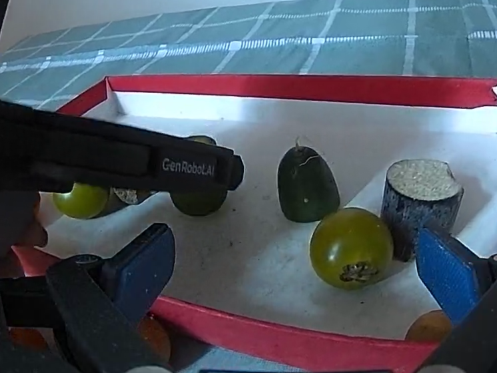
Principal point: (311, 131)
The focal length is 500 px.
Relative to the camera, what is the 3D location of the grey cut cylinder? Give three values in centimeters along the axes x right, y down, z forward.

(5.2, 3.7, 19.8)

